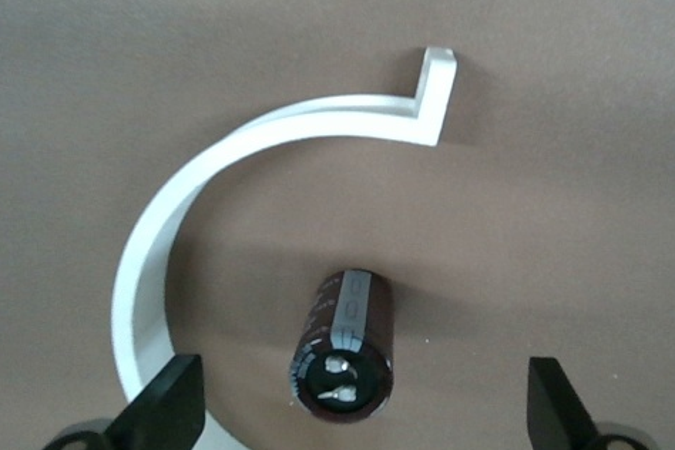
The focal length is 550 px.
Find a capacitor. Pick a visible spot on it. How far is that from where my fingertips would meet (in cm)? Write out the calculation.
Where the fingertips would meet: at (365, 388), depth ~ 16.4 cm
Capacitor: at (341, 373), depth ~ 15.3 cm
Ahead = object depth - fingertip depth = 15.3 - 16.4 = -1.1 cm
Right of the fingertips ~ -0.6 cm
Down from the fingertips ~ -0.8 cm
Distance = sqrt(ahead**2 + right**2 + down**2) = sqrt((-1.1)**2 + (-0.6)**2 + (-0.8)**2) = 1.5 cm
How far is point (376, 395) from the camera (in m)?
0.154
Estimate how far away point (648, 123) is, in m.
0.180
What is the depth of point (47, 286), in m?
0.196
